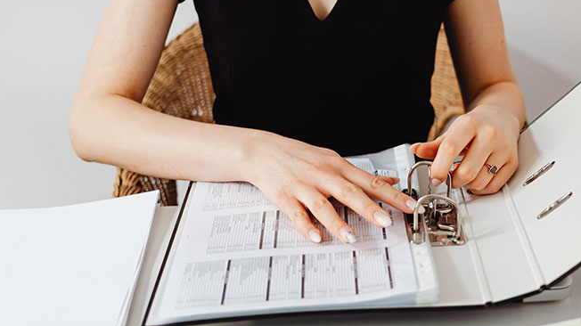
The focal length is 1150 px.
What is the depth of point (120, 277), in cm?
97.1
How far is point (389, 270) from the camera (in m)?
0.946
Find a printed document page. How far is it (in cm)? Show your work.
Position in the image: (278, 257)
Edge pixels: (168, 259), (411, 257)
Size in pixels = √((411 − 168)² + (259 − 257)²) = 243 px
Physical size ≈ 20.2 cm
Depth = focal length × physical size / size in pixels = 1150 × 20.2 / 243 = 95.6 cm
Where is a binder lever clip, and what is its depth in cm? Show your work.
Position in the image: (434, 215)
Edge pixels: (413, 164), (446, 244)
Size in pixels = √((446 − 413)² + (244 − 164)²) = 87 px
Physical size ≈ 7.7 cm
Depth = focal length × physical size / size in pixels = 1150 × 7.7 / 87 = 101.8 cm
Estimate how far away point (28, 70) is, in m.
1.672
